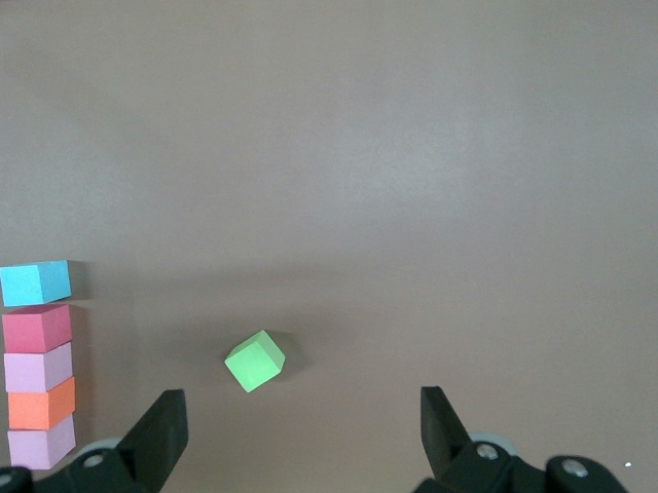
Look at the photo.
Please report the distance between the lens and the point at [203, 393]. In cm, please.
65.0 cm

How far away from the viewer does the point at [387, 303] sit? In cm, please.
62.8 cm

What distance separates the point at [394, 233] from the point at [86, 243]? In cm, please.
48.7 cm

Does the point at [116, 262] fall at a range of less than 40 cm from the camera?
no

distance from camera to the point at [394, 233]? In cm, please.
61.6 cm

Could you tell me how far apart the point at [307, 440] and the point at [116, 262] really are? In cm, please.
42.4 cm

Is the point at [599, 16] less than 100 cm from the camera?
yes

